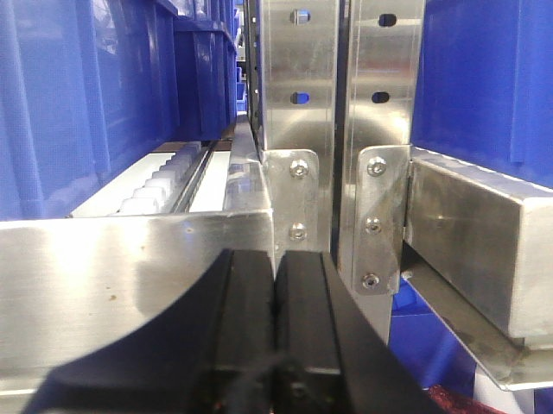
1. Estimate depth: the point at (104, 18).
31.1 cm.
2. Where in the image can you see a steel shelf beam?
(130, 275)
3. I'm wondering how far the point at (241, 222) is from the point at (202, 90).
50.7 cm.
